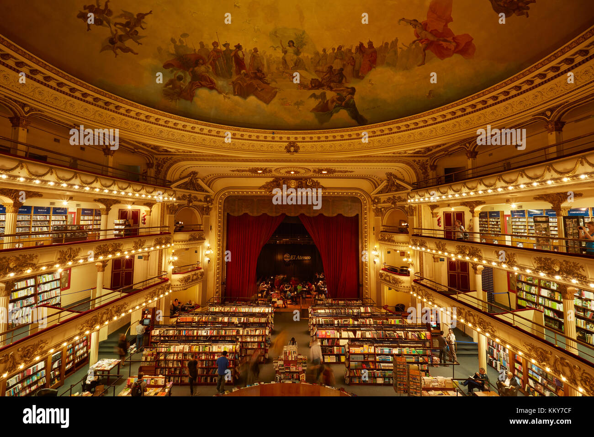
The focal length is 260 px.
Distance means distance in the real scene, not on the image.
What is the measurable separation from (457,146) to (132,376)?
1397 centimetres

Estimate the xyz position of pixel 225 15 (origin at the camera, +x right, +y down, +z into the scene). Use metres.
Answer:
(-2.34, -6.61, 8.59)

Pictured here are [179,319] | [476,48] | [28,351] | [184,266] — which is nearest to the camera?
[28,351]

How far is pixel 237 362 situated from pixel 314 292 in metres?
9.32

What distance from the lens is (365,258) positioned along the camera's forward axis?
16078 mm

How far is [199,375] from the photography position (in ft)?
28.2

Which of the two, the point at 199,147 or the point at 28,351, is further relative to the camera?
the point at 199,147

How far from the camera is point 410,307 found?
1266 cm

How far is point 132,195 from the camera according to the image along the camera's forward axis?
10375 mm

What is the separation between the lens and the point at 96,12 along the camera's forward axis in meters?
7.79

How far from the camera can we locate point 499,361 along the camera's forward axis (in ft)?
29.8

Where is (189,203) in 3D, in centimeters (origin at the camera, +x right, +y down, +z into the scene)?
(-570, -81, 1399)

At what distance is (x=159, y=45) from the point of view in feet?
29.8

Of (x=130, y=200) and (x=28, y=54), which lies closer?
(x=28, y=54)

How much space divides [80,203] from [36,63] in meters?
6.12

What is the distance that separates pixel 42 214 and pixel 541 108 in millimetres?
17378

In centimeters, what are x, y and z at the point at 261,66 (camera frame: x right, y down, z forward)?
(-135, -580, 1008)

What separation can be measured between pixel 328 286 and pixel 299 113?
407 inches

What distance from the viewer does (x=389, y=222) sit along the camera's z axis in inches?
642

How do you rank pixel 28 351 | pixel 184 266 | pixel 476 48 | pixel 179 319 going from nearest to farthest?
pixel 28 351 → pixel 476 48 → pixel 179 319 → pixel 184 266

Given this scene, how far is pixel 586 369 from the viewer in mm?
5184

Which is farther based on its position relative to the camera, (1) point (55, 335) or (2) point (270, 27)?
(2) point (270, 27)

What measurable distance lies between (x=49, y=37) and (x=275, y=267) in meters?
15.8
